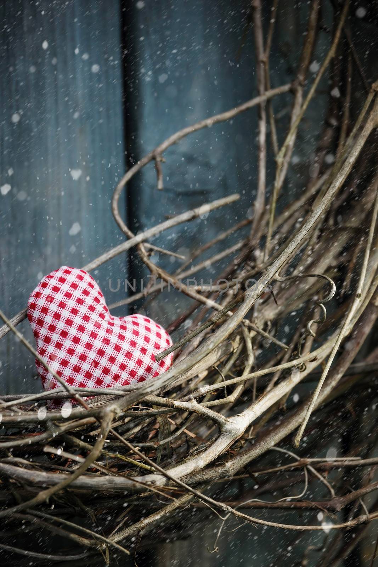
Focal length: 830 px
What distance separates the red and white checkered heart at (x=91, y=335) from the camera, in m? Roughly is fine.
0.42 m
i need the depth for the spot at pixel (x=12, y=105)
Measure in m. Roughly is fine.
0.52 m
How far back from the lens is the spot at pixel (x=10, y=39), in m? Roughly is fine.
0.52 m
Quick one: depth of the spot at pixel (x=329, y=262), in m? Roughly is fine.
0.53 m
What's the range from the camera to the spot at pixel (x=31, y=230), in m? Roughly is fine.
0.53 m
